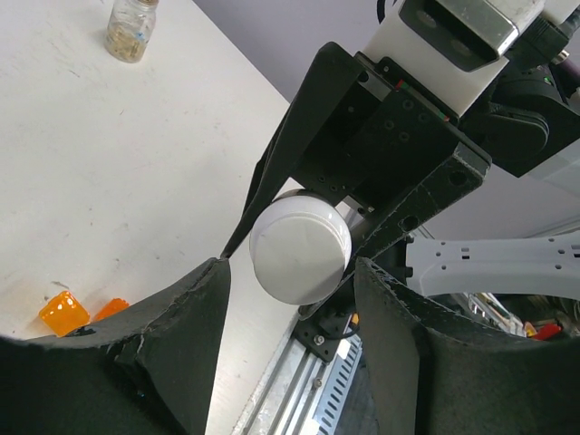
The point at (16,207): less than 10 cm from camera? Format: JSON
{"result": false}
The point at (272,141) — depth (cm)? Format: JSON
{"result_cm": 21.5}
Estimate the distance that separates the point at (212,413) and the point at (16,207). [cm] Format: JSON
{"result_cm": 28.7}
